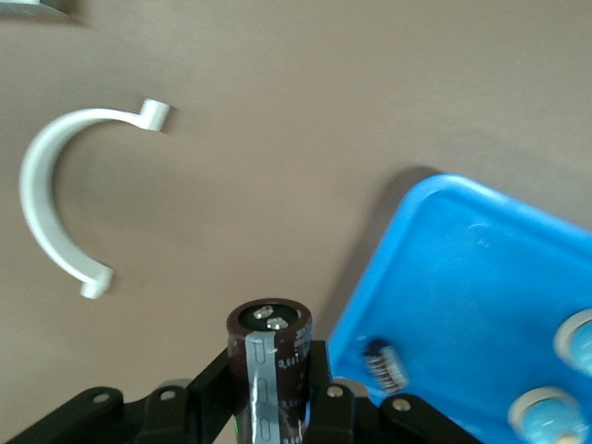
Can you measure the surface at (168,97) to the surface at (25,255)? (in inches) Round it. Approximately 9 inches.
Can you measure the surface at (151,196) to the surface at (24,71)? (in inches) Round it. Approximately 6 inches.
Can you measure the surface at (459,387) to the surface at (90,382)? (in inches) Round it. Approximately 16 inches.
